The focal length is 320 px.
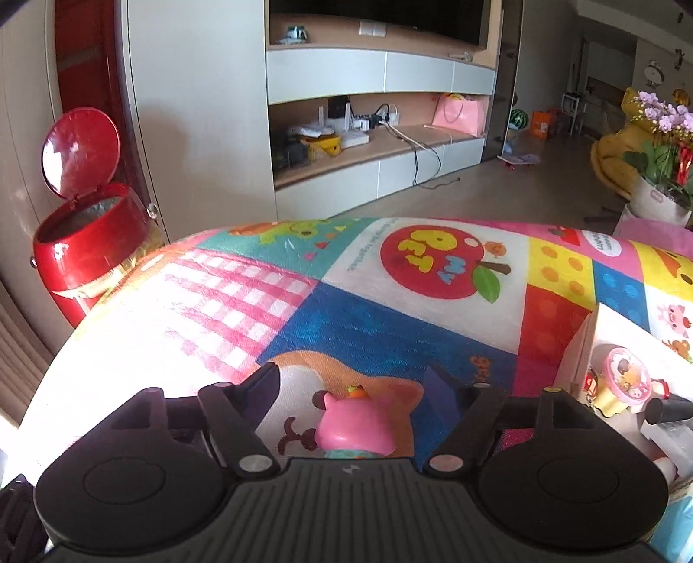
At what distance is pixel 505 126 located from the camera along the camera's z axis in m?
2.112

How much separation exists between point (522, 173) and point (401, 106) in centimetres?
106.0

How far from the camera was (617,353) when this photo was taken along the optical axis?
7.83 inches

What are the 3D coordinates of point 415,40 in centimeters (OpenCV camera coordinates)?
(34.0, -133.3, 130.1)

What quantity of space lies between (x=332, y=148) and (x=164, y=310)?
1213mm

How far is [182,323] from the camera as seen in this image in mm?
270

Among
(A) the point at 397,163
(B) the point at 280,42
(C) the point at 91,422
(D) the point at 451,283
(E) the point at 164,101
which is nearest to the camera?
(C) the point at 91,422

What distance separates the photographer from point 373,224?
398 mm

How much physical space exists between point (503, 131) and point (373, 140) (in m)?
1.331

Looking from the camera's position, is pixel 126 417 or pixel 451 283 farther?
pixel 451 283

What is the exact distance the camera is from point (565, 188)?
6.371 feet

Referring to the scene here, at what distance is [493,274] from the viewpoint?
321 mm

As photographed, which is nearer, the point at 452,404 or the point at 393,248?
the point at 452,404

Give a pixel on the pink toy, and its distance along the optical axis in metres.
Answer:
[355, 428], 0.178 metres

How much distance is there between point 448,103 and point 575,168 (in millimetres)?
1621

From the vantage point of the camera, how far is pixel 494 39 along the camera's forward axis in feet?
4.933

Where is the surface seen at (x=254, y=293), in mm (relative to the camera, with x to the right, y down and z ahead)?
(-92, 1, 300)

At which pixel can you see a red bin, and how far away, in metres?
(82, 251), 0.379 metres

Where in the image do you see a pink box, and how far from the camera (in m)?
(607, 372), 0.193 m

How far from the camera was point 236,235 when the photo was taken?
39.4 cm
